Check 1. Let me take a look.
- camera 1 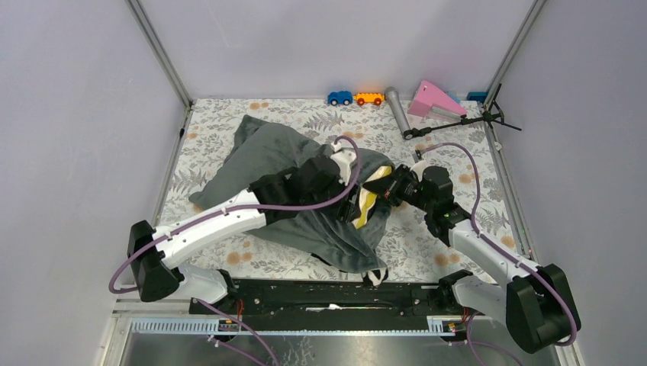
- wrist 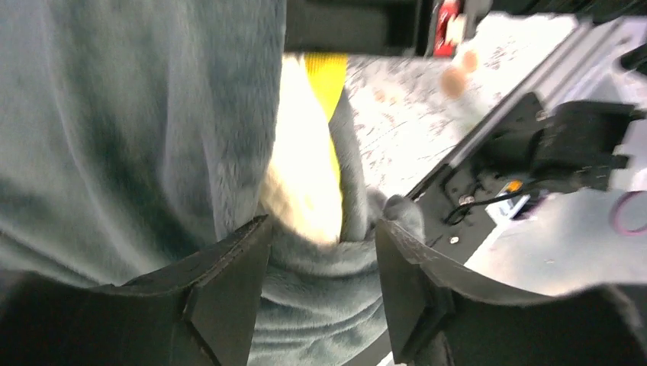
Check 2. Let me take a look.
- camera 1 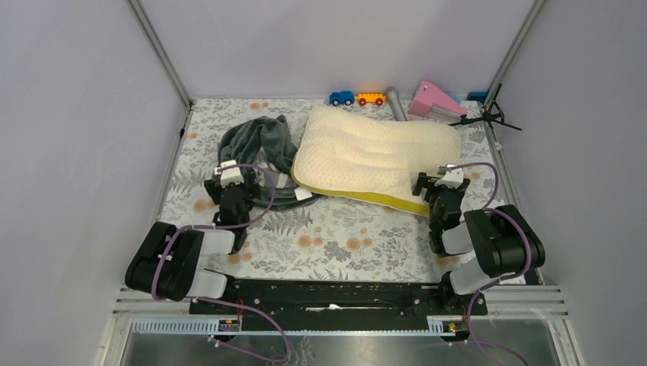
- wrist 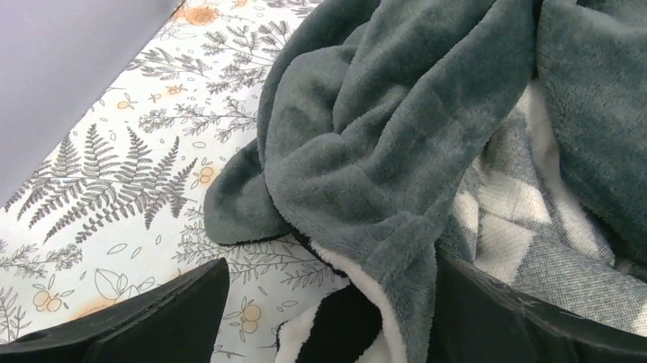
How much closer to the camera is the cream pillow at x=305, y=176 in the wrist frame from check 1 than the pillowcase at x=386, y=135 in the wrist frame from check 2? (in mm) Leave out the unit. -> 32
